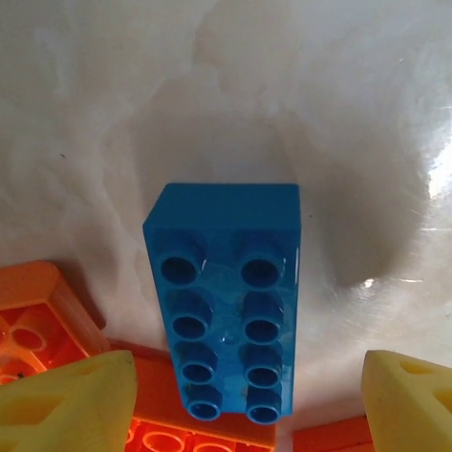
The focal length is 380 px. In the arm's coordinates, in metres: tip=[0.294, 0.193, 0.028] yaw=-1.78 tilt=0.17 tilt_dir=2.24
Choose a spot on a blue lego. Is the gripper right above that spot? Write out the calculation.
Blue lego: pixel (227, 294)
Going straight down, the gripper lands at: (249, 368)
Offset right in the picture ≈ -0.005 m
Offset up in the picture ≈ 0.023 m
Picture right, in the arm's axes = (cos(yaw), sin(yaw)) = (cos(-1.78), sin(-1.78)) = (-0.208, -0.978)
Picture up, in the arm's axes = (-sin(yaw), cos(yaw)) = (0.978, -0.208)
Move = offset right * picture right + offset up * picture up = -0.005 * (-0.208, -0.978) + 0.023 * (0.978, -0.208) = (0.024, 0.000) m
New position = tip + move = (0.294, 0.193) + (0.024, 0.000) = (0.318, 0.193) m
Distance to move = sqrt(0.024^2 + 0.000^2) = 0.024 m
Lined up (within 0.02 m)? 0.024 >= 0.02, so no
